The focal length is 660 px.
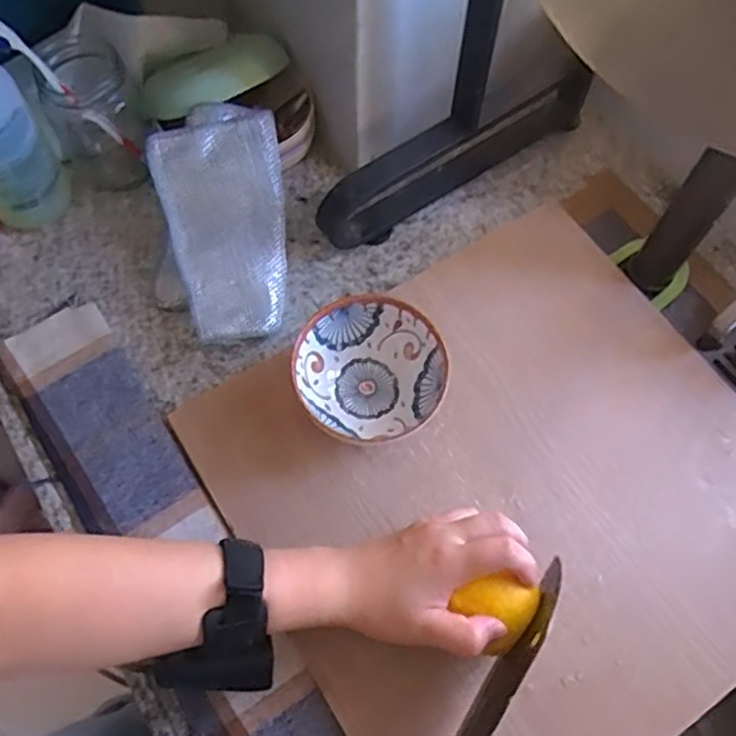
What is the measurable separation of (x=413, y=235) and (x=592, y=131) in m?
0.22

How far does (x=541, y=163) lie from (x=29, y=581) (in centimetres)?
54.5

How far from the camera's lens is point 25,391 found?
0.53m

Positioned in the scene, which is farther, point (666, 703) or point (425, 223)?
point (425, 223)

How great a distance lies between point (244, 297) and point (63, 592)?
276 mm

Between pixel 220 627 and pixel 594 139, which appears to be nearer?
pixel 220 627

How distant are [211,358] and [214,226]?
0.11 metres

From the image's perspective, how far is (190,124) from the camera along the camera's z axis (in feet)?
1.78

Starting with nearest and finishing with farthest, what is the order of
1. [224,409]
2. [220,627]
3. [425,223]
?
[220,627] < [224,409] < [425,223]

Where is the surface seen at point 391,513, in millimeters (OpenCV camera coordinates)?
(18, 107, 489)

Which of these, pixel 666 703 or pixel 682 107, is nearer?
pixel 666 703

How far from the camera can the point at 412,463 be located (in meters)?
0.50

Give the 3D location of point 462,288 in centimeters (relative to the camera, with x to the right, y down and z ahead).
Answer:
(8.0, -6.8, 56.5)

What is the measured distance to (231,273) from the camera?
537 mm

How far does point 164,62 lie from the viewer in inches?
23.41

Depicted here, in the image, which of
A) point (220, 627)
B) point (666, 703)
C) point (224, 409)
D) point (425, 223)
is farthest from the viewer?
point (425, 223)

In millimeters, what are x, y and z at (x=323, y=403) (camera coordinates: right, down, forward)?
(-33, 27, 499)

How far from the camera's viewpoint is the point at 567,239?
591 mm

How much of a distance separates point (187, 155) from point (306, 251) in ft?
0.41

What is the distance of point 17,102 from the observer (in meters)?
0.51

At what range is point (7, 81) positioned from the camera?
0.50 metres

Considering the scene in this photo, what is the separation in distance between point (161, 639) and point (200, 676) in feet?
0.23

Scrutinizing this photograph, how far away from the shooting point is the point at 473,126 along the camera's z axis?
0.54m
